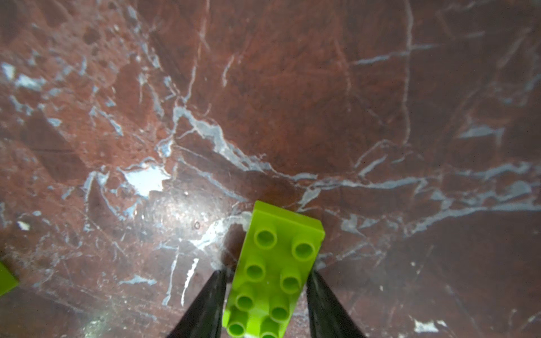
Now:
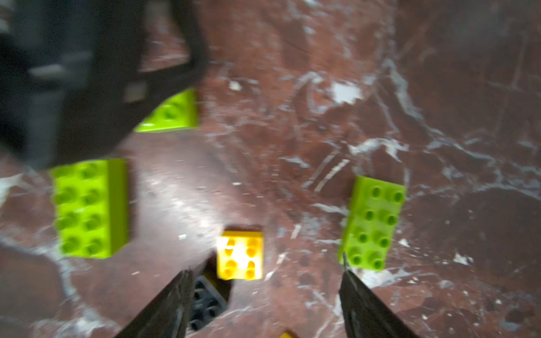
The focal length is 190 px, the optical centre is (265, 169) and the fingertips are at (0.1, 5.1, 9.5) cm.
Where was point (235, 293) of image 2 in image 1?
out of view
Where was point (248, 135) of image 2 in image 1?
[71, 272]
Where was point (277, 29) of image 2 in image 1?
[20, 140]
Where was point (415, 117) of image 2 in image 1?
[260, 169]
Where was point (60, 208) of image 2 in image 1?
out of view
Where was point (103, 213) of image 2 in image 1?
out of view
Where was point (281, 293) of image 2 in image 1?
out of view
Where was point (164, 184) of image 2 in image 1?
out of view
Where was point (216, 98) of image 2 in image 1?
[15, 246]
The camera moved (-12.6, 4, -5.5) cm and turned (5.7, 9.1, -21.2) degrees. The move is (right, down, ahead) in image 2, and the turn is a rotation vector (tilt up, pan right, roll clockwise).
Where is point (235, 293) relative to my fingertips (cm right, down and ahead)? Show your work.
In image 1: out of view, so can't triangulate
Estimated depth ~ 15.7 cm
Right of the camera ~ -2.5 cm
Down from the camera ~ 9.6 cm
From the fingertips = (right, down, depth) - fingertips = (-2.5, 9.6, 15.7) - (0.1, 5.1, 9.5) = (-2.6, 4.5, 6.2) cm
Would closing now pinch that exact spot? no
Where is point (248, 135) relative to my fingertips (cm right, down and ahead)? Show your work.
In image 1: (71, 272)
Lens distortion: small
Corrected for the turn = (71, 272) rotated by (-5.7, -9.1, 21.2) degrees = (-54, 217)
Shift in x = -54 - 248 = -302 px
Pixels from centre = -54 - 265 = -319 px
Depth = (focal length * move right - pixels from centre * move ahead) / shift = (190 * (-12.6) - (-319) * (-5.5)) / (-302) = (-2394 - 1754.5) / (-302) = -4148.5 / (-302) = 13.7 cm
Right of the camera ~ -1.2 cm
Down from the camera ~ -2.2 cm
From the fingertips = (right, down, depth) - fingertips = (-1.2, -2.2, 13.7) - (0.1, 5.1, 9.5) = (-1.3, -7.3, 4.2) cm
Would closing now pinch that exact spot? no
